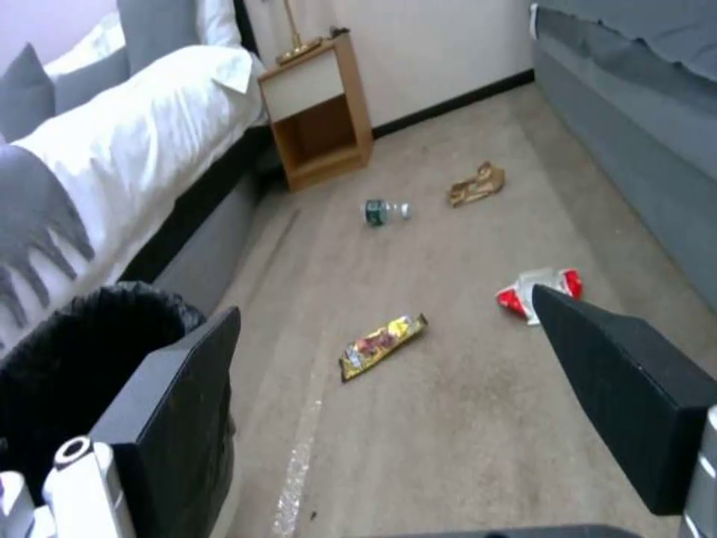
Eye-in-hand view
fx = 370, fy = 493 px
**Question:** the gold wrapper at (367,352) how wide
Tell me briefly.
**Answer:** I'd estimate 6.1 centimetres.

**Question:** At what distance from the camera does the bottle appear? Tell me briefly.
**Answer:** The camera is 124.2 centimetres from the bottle.

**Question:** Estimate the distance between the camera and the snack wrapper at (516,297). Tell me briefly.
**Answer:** Its depth is about 75.8 centimetres.

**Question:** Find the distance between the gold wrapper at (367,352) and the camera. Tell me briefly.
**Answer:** The depth is 82.4 centimetres.

